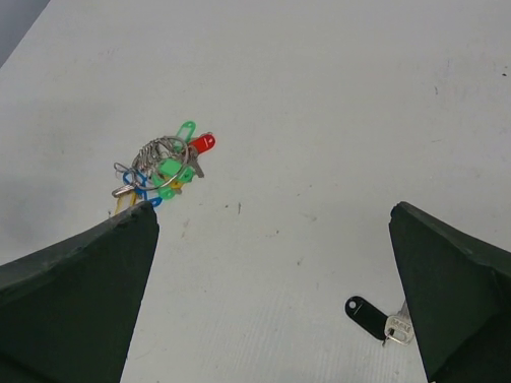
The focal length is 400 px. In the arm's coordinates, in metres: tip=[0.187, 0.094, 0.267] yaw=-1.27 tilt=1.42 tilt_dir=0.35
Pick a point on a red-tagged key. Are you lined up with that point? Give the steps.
Red-tagged key: pixel (205, 142)
Going straight down, the gripper lands at: (355, 318)
Offset right in the picture ≈ -0.173 m
Offset up in the picture ≈ 0.223 m
Picture right, in the arm's axes = (cos(yaw), sin(yaw)) = (cos(-1.27), sin(-1.27)) = (0.296, -0.955)
Picture up, in the arm's axes = (-sin(yaw), cos(yaw)) = (0.955, 0.296)
Move = offset right × picture right + offset up × picture up = -0.173 × (0.296, -0.955) + 0.223 × (0.955, 0.296) = (0.162, 0.231) m
Goal = tip + move = (0.187, 0.094) + (0.162, 0.231) = (0.349, 0.325) m
Length of the move = √(0.162² + 0.231²) = 0.282 m
Lined up (within 0.02 m)? 0.282 ≥ 0.02, so no
